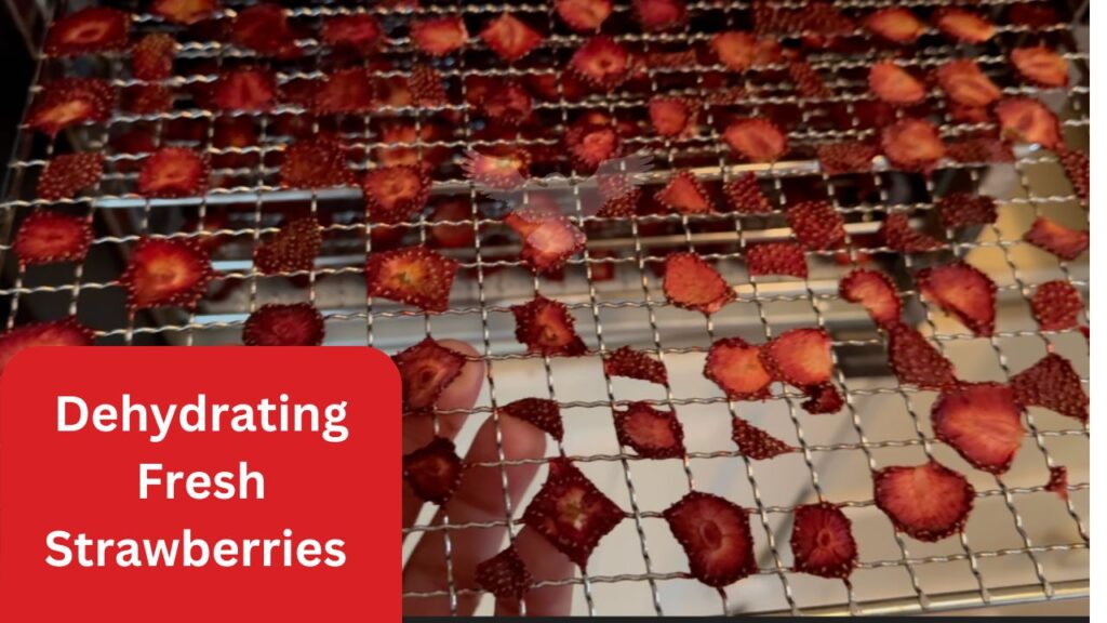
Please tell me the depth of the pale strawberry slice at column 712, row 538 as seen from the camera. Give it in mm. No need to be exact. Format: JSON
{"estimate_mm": 386}
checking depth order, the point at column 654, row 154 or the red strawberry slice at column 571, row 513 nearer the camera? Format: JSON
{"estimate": "red strawberry slice at column 571, row 513"}
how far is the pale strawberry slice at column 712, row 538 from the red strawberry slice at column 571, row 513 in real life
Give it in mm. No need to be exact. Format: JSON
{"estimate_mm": 36}
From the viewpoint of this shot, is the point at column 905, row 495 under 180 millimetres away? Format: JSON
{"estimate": false}
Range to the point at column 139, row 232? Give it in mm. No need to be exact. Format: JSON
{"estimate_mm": 429}
